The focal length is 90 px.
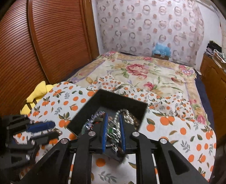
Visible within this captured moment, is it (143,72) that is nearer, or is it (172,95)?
(172,95)

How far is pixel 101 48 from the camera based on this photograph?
7.033 feet

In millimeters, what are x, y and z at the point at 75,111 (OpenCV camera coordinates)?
(-115, 60, 255)

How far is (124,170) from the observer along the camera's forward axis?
12.9 cm

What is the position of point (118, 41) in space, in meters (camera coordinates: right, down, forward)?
(0.123, -1.151, 1.832)

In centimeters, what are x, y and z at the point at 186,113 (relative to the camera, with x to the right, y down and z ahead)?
(50.3, 13.8, 44.7)

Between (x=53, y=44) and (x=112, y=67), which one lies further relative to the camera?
(x=112, y=67)

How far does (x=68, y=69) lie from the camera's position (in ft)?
3.113

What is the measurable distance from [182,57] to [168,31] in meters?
0.602

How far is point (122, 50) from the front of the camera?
1940 mm

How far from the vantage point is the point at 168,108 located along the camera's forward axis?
43.7 cm

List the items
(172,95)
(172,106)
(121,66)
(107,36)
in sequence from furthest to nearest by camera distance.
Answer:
1. (107,36)
2. (121,66)
3. (172,95)
4. (172,106)

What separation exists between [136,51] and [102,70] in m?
1.242

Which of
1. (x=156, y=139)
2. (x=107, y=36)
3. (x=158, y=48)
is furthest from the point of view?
(x=107, y=36)

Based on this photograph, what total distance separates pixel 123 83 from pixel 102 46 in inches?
70.18

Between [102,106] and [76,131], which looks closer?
[76,131]

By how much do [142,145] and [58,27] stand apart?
3.580ft

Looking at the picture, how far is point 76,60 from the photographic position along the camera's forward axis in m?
1.033

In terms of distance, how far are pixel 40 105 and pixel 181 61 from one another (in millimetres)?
2162

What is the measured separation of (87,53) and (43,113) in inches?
43.76

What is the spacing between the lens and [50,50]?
660mm

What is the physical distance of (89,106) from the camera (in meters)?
0.212

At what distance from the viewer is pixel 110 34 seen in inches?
70.43
